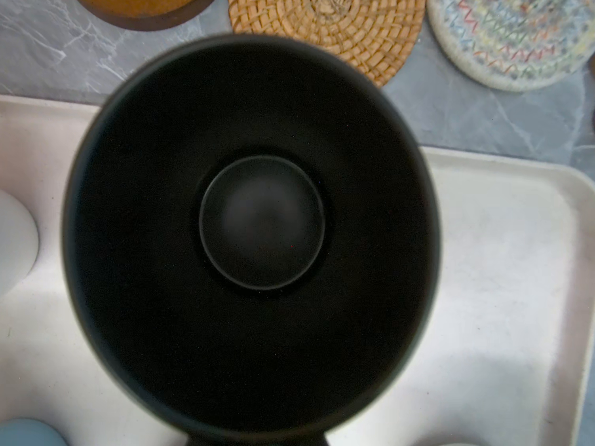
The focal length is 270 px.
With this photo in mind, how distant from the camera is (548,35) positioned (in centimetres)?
16.4

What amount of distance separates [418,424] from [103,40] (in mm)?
278

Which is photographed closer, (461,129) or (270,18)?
(270,18)

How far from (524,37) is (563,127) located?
5.3 centimetres

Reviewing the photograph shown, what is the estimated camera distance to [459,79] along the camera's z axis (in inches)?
6.50

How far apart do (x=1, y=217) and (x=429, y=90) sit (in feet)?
0.772

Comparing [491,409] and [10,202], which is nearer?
[10,202]

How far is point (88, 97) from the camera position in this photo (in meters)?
0.138

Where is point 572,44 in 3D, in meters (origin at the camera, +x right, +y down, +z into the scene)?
(0.147, -0.091, 0.165)

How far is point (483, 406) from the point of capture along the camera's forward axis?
0.175m

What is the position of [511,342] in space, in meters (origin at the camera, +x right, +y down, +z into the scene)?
(0.123, 0.065, 0.174)

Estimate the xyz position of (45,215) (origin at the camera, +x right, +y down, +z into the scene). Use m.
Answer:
(-0.145, -0.004, 0.136)

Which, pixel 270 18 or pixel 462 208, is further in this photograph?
pixel 462 208

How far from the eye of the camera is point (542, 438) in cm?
17.9

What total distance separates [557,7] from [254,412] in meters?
0.236

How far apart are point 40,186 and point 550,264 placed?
296 millimetres

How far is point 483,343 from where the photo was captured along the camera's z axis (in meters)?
0.172

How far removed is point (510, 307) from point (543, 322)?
0.021 metres

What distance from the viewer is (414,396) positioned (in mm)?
169

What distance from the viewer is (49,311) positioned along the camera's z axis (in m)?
0.139

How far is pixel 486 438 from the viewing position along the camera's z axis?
0.176 m
